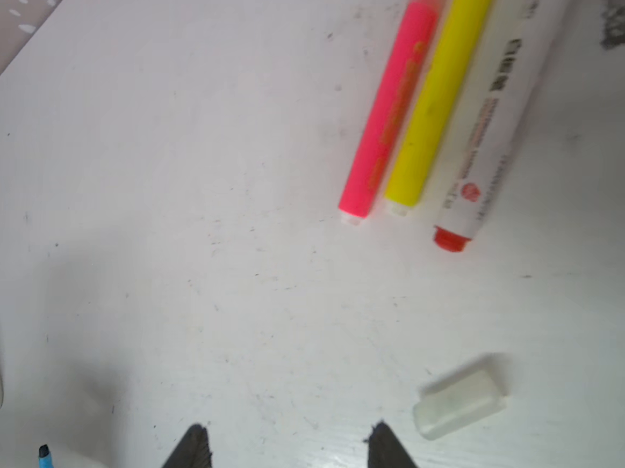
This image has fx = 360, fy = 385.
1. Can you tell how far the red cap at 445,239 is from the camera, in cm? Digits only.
15.4
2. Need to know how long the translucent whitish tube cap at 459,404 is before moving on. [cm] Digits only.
3.8
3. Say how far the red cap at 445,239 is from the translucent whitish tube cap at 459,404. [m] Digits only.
0.067
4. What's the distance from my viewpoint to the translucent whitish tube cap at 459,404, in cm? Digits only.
15.5
